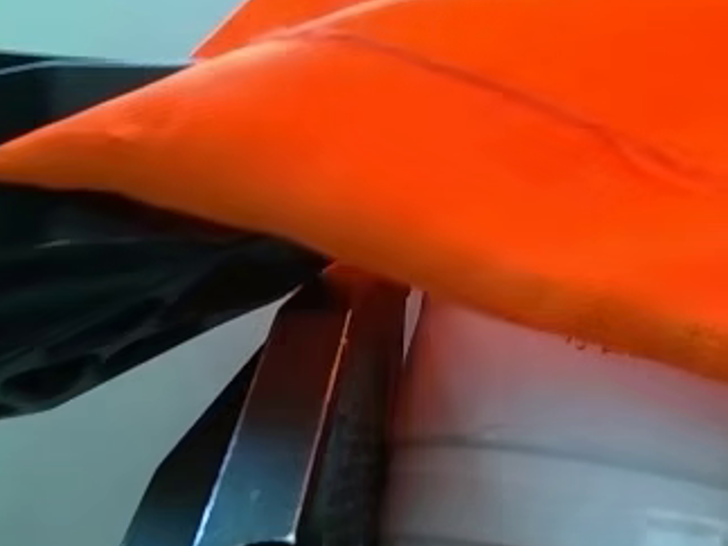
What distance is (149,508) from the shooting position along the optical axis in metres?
0.07

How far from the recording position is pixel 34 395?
88 mm

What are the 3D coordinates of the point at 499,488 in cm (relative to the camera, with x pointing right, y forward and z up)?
(1.1, 6.9, -1.7)

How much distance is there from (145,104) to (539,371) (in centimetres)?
3.6

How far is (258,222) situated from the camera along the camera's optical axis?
0.212 feet

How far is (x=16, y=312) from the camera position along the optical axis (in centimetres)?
7.8

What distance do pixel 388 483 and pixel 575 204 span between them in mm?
32

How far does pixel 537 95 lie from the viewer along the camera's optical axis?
6.2 centimetres

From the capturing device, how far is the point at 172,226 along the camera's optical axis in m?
0.07

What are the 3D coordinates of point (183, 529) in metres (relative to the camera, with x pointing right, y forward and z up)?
(-0.012, 0.063, -0.017)

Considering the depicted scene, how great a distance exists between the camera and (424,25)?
6.3 cm

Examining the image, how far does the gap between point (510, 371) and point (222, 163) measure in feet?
0.09

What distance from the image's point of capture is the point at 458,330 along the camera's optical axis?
7.8 cm

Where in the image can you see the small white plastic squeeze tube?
[605, 520]
